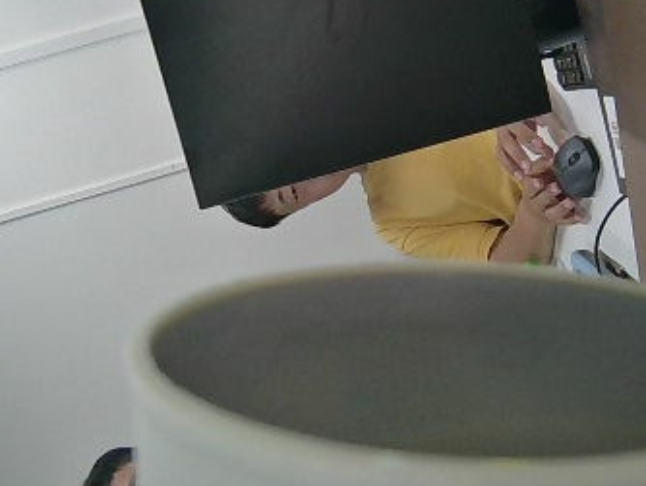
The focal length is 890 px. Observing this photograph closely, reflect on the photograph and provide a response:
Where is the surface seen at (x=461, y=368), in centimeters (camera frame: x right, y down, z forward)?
(2.4, 2.2, 15.5)

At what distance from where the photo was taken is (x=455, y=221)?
1.632 m

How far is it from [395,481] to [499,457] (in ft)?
0.258

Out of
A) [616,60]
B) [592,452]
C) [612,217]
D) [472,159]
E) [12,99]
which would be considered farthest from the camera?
[12,99]

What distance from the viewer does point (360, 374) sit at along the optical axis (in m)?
0.153

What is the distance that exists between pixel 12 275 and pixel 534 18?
7.248ft

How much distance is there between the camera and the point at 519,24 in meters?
0.756

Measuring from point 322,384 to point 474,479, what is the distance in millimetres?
68

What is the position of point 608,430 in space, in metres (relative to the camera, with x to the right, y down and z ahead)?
(0.048, 0.032, 0.150)

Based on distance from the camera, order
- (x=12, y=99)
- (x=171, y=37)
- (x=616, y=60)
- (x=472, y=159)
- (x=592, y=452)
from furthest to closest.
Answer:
(x=12, y=99)
(x=472, y=159)
(x=171, y=37)
(x=616, y=60)
(x=592, y=452)

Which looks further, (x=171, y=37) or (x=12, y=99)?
(x=12, y=99)

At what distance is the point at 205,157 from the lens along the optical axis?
745mm

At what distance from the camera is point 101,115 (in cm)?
259.2

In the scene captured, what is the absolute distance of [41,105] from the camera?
256.4 cm

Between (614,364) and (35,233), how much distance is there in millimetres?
2697

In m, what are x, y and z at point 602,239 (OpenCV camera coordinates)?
(0.373, -0.005, 1.182)

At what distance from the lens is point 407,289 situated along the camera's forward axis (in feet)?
0.503

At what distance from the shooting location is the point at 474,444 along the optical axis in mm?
157

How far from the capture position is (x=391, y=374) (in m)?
0.155

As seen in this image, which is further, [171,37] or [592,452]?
[171,37]

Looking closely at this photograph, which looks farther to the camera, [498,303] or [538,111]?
[538,111]

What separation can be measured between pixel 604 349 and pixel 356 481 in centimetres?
7.9

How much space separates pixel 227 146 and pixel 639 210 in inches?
13.53
